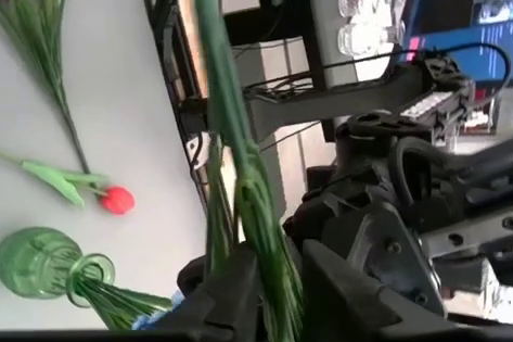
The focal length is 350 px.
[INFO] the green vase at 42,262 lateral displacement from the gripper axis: 21.3 cm to the left
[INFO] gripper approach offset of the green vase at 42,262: 20.3 cm
